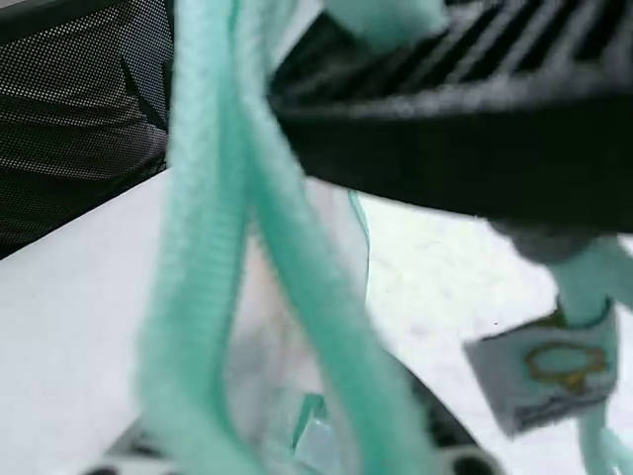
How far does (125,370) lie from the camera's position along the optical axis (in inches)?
10.04

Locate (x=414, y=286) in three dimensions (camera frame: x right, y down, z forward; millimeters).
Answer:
(63, 31, 263)

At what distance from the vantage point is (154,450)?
0.114 m

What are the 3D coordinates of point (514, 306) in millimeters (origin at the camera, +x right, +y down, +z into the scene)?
(114, 40, 247)

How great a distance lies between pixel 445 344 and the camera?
0.775 feet

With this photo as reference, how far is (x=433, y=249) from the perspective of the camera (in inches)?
11.02

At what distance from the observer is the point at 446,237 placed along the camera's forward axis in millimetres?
286

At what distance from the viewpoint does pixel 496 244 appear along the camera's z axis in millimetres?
278

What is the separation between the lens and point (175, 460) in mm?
110

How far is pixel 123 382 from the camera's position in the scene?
25.0 cm

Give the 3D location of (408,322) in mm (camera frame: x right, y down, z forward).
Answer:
(56, 49, 247)

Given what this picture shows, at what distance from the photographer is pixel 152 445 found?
115 mm
